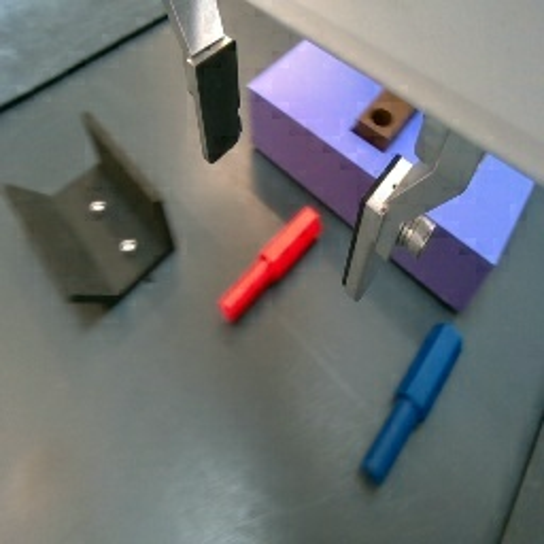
Q: Check which of the board near [341, 117] and pixel [375, 494] is farther from the camera.
A: the board near [341, 117]
Q: Can you tell if pixel [243, 20] is closer to the camera than pixel [190, 83]? Return a boolean.
A: false
Q: Under 0.17 m from the camera, pixel [130, 60]? Return a boolean.
A: false
